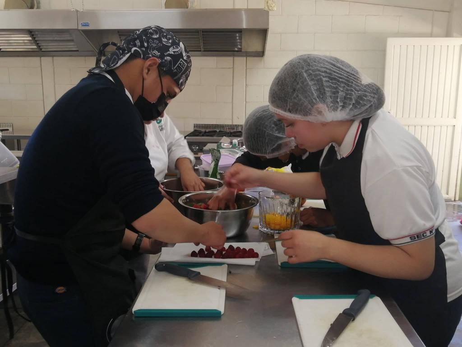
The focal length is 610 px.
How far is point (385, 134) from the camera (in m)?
1.41
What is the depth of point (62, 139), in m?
1.38
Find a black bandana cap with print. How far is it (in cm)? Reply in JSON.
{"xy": [152, 49], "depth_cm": 151.4}
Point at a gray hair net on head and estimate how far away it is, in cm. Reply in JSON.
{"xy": [323, 90], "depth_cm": 140.8}
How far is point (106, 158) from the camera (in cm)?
134.6
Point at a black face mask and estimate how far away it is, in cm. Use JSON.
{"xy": [151, 107], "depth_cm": 159.3}
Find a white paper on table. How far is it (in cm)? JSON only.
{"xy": [189, 247], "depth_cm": 163.2}
